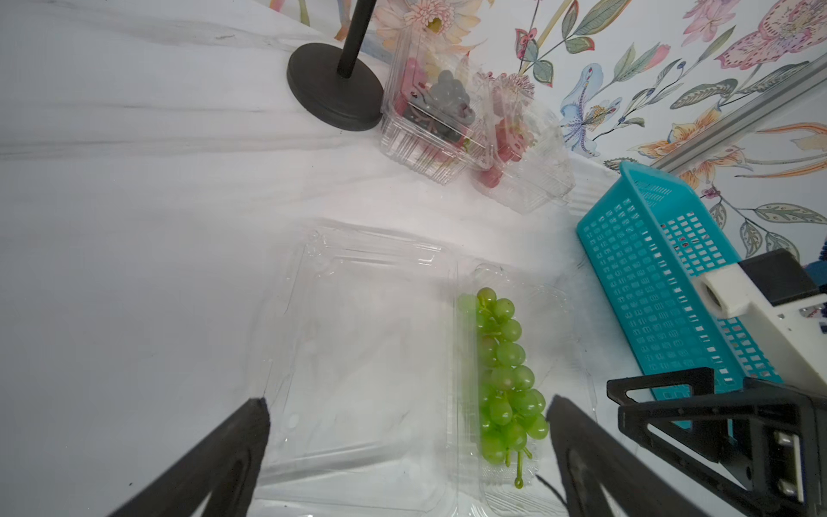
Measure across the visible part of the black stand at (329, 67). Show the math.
True size ≈ 9.3 cm
Endpoints: (286, 71), (365, 64)
Size in the image = sqrt((365 - 286)^2 + (71 - 64)^2) = 79 px
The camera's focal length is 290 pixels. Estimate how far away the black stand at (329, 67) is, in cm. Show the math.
Distance = focal length * true size / size in the image = 290 * 9.3 / 79 = 34.1 cm
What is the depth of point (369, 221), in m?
0.28
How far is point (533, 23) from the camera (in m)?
0.40
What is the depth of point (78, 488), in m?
0.14
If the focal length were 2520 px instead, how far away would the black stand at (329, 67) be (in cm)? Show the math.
Distance = focal length * true size / size in the image = 2520 * 9.3 / 79 = 296.7 cm
